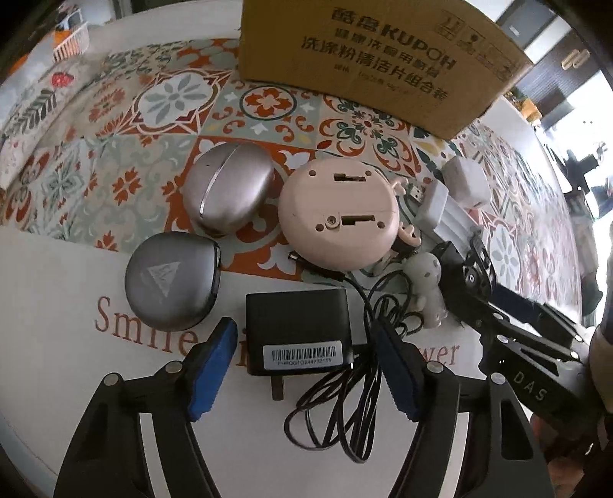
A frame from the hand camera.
Input: Going by the photo, to move the black power adapter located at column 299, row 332 to where the grey round case located at column 173, row 270 is, would you go right or left?
Output: left
Input: The grey round case located at column 173, row 270 is where the pink round gadget has to end up. Which way does it move, left or right?
Output: left
Input: Regarding the picture, is the black power adapter down or up from the pink round gadget?
Output: down
Input: Please say whether the pink round gadget is narrow enough for gripper fingers that open to 5 in.
Output: yes
